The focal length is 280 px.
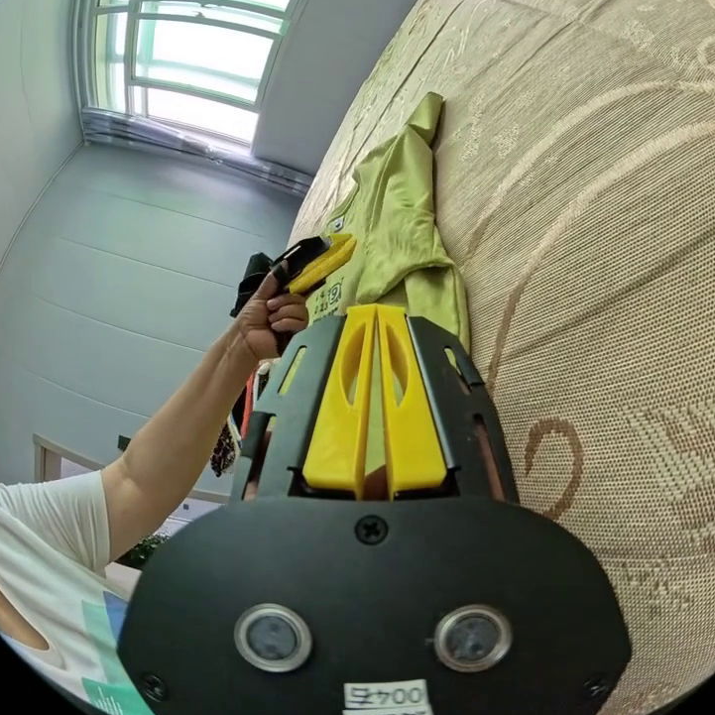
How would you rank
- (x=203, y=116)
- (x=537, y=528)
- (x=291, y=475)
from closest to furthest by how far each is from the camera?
1. (x=537, y=528)
2. (x=291, y=475)
3. (x=203, y=116)

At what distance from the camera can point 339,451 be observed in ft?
0.23

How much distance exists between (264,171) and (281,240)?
74.7 centimetres

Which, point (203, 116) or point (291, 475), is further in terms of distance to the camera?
point (203, 116)

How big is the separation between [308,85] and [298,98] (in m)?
0.16

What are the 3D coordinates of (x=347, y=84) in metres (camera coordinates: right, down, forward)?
(-0.116, -1.855, 1.319)

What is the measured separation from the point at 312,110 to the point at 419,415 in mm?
2473

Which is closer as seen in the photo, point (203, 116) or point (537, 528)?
point (537, 528)

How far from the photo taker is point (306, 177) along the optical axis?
2.39 m

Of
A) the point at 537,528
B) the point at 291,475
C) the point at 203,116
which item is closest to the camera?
the point at 537,528

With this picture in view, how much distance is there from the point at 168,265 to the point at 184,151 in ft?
3.89

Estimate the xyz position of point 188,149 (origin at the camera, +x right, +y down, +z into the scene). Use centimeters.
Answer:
(-170.0, -192.2, 191.8)

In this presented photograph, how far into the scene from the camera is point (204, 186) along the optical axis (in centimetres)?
216.2

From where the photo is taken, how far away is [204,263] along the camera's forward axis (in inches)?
83.88

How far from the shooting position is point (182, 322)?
2003 mm

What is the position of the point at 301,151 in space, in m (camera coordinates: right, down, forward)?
(-0.552, -1.855, 2.065)

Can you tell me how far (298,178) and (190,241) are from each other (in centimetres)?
122.0

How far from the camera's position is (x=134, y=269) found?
71.97 inches

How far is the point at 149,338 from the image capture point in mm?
1858

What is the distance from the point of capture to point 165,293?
1947 millimetres

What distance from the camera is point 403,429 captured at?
73 millimetres

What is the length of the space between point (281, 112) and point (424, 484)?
103.27 inches
